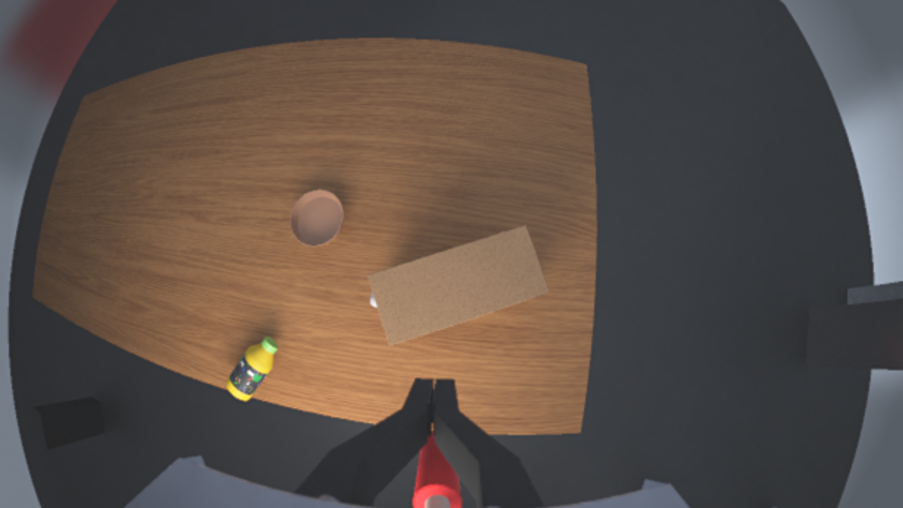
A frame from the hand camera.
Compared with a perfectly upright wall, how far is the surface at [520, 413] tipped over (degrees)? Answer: 90
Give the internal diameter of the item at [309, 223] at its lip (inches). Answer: 4.1
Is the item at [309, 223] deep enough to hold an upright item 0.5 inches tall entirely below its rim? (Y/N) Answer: Y
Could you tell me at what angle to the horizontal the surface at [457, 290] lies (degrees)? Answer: 0
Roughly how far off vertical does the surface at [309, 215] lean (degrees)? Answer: 89
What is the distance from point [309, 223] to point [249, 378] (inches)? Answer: 12.1
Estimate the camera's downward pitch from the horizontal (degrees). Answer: 81
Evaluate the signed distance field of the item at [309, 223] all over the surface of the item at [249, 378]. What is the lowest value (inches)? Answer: 7.2
